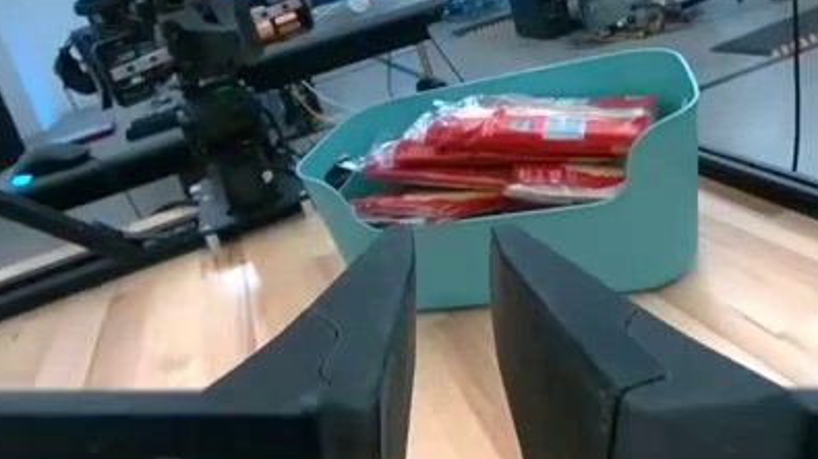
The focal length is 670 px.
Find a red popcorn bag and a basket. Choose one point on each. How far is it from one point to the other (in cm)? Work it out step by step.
Red popcorn bag: pixel (421, 205), depth ≈ 45.2 cm
Basket: pixel (628, 236), depth ≈ 40.9 cm
Difference across the image ≈ 12.6 cm
Depth difference = 45.2 - 40.9 = 4.3 cm
Straight-line distance = √(difference across the image² + depth difference²) = √(12.6² + 4.3²) = 13.3 cm
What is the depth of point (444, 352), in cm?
43.4
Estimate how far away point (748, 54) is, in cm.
336.0
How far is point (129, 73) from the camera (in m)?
0.551
